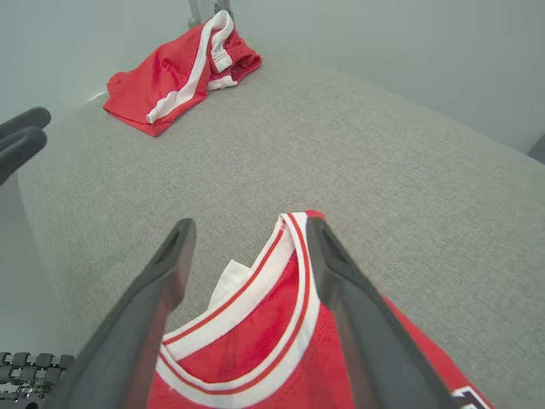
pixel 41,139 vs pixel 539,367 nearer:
pixel 41,139
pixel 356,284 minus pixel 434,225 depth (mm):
-184
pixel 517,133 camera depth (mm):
559
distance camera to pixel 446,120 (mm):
359
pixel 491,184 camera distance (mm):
290
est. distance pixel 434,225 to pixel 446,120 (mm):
169
